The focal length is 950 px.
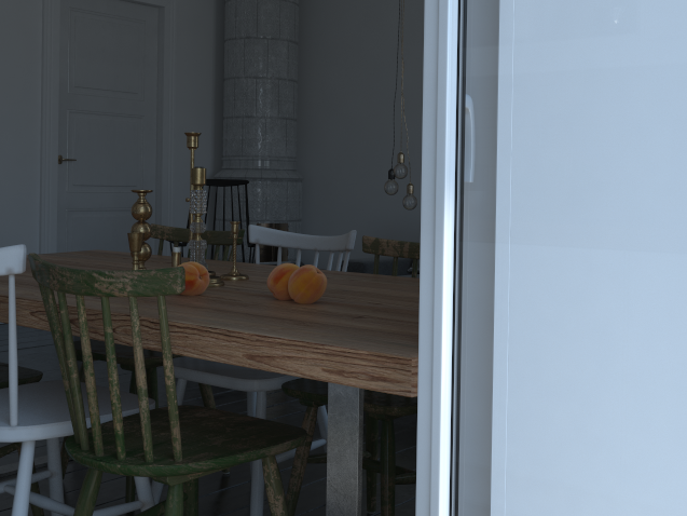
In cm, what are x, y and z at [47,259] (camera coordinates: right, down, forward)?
(-99, 0, 325)

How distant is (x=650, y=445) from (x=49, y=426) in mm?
15232

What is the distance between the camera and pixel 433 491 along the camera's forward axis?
4.26ft

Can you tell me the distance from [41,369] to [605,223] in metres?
13.0

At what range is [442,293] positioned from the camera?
1.27m

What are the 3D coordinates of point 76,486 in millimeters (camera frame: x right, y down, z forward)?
(-853, 726, 3157)

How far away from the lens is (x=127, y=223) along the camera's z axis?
24.3ft

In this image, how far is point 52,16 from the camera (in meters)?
6.71

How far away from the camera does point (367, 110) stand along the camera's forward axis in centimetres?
754

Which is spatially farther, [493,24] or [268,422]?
[493,24]

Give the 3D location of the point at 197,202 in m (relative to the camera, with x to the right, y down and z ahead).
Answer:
(-0.38, -0.15, 2.48)

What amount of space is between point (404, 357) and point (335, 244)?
61.5 inches

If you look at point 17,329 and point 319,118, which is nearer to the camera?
point 17,329

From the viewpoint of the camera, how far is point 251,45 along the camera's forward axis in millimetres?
7520

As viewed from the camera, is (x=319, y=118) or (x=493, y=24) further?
(x=493, y=24)

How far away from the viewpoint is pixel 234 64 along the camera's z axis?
759 cm

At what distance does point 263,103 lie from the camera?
7.55 meters

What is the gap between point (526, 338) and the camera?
16.2m

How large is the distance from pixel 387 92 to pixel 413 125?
37 cm

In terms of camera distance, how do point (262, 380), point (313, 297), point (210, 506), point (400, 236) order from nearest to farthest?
point (313, 297) < point (262, 380) < point (210, 506) < point (400, 236)

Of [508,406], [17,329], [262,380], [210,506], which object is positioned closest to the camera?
[262,380]

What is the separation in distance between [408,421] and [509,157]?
1288cm

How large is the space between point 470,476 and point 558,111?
21.0 ft
